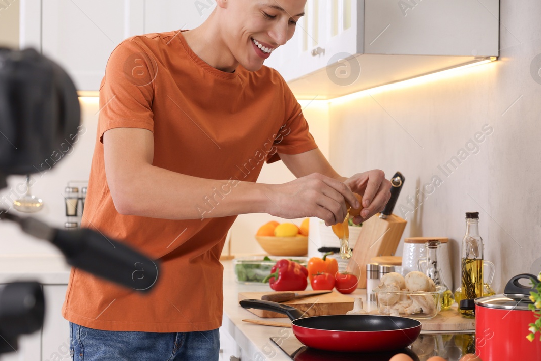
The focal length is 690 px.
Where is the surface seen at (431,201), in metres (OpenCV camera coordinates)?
(0.44, 0.06, 1.91)

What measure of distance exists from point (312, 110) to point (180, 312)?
6.19ft

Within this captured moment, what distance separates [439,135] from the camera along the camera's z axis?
1836mm

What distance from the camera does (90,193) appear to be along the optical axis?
126 cm

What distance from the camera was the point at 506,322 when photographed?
102 cm

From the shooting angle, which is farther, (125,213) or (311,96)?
(311,96)

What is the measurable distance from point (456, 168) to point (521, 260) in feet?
1.20

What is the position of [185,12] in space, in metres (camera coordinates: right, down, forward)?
(-0.33, -0.65, 2.66)

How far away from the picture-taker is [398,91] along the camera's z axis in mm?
2122

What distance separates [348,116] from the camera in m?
2.67

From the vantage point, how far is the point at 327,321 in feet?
4.05

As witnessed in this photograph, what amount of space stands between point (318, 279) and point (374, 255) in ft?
0.91

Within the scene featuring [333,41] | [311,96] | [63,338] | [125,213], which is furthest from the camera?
[311,96]

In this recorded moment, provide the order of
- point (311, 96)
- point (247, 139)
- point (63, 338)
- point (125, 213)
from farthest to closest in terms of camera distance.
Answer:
point (311, 96) → point (63, 338) → point (247, 139) → point (125, 213)

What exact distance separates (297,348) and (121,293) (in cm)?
32

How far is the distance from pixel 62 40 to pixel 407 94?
52.3 inches

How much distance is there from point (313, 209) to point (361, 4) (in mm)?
624

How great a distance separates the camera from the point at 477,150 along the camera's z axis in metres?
1.64

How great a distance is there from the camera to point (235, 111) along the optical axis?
1.31 meters

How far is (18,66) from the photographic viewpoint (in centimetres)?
29

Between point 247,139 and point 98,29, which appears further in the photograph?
point 98,29

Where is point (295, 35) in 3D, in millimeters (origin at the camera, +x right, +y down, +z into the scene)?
(80, -472, 2247)

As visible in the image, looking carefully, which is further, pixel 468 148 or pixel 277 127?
pixel 468 148
